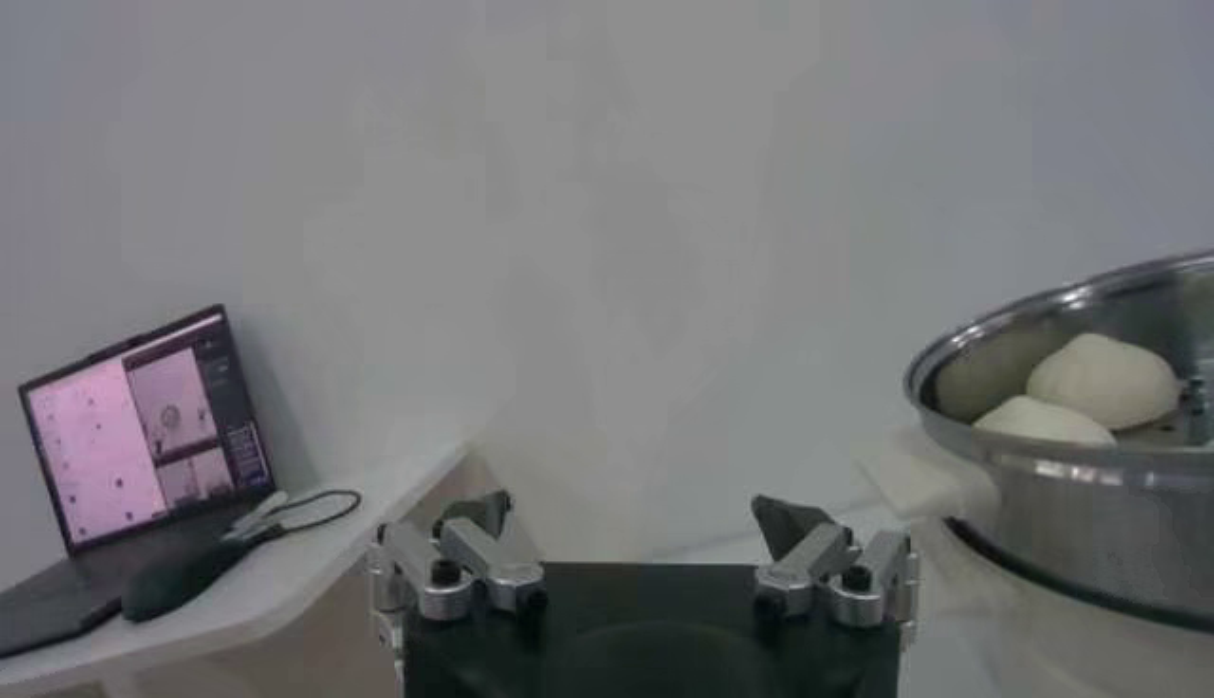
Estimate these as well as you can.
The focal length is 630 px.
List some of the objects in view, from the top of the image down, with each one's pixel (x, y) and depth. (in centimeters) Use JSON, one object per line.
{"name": "white steamed bun", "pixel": [1116, 384], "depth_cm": 37.7}
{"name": "white steamed bun", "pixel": [1019, 416], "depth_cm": 33.2}
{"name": "black laptop", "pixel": [148, 446], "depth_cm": 79.6}
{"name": "metal steamer pot", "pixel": [1129, 526], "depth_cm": 23.4}

